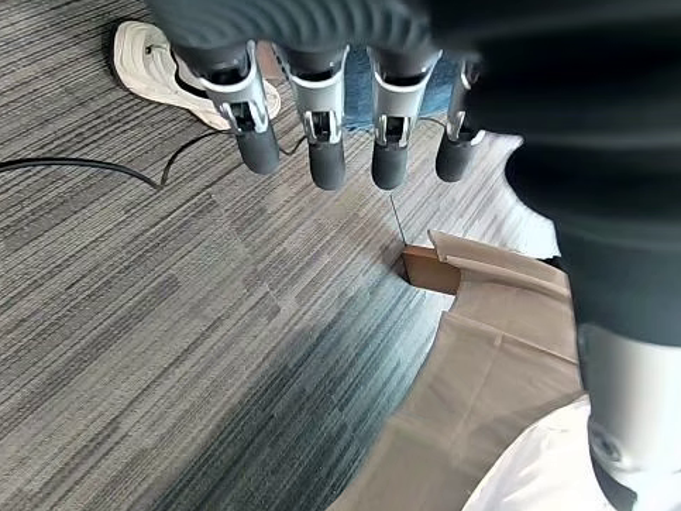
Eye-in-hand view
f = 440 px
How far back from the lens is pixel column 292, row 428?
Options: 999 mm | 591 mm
999 mm
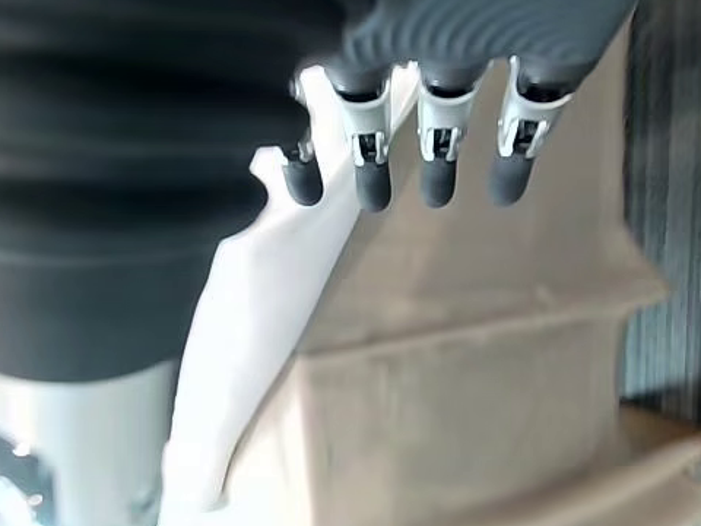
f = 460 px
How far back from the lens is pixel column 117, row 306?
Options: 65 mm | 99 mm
65 mm
